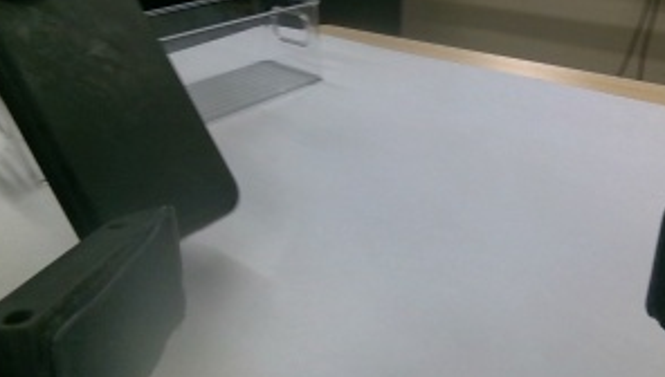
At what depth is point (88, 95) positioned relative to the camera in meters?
0.184

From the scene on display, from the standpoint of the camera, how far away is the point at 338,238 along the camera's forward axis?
25.7 cm

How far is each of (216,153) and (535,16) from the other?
1.509 meters

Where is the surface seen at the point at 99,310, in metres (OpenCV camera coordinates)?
(-0.031, 0.016, 0.067)

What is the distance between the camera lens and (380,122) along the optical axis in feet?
1.229

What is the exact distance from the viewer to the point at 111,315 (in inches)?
2.73

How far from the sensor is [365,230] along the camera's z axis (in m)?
0.261

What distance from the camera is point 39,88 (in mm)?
171

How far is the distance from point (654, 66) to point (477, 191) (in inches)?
53.37

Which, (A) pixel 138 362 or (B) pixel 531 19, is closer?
(A) pixel 138 362

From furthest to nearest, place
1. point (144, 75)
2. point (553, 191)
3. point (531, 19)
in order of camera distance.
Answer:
point (531, 19) > point (553, 191) > point (144, 75)

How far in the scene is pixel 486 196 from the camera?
0.276 m

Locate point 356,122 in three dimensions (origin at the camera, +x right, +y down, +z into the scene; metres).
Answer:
(0.019, -0.051, 0.379)

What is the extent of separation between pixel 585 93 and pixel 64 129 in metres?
0.367

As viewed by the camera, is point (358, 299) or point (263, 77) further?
point (263, 77)

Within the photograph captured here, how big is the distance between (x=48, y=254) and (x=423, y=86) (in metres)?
0.307

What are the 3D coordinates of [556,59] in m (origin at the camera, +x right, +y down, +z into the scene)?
(0.704, -0.406, 1.480)

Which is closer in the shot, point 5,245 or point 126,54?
point 126,54

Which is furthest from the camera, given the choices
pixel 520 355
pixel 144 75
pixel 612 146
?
pixel 612 146

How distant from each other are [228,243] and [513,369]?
155mm

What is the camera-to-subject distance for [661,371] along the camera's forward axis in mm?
169

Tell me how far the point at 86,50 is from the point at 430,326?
0.172m

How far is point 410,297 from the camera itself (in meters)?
0.216
